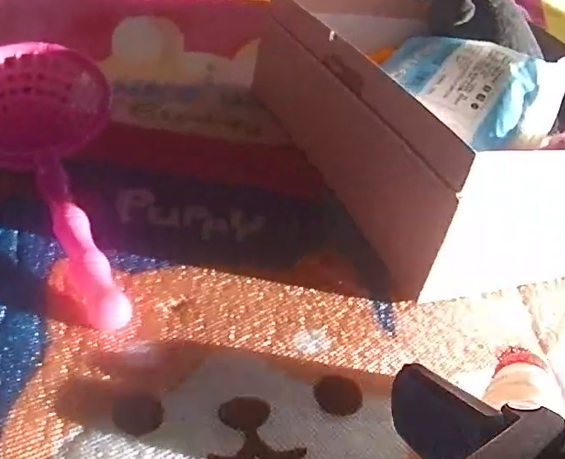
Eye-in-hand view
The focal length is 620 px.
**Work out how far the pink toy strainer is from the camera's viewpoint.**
257 millimetres.

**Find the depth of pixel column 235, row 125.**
333 millimetres.

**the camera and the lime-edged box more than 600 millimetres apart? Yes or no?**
No lime-edged box in this image.

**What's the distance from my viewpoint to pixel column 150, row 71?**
368 millimetres.

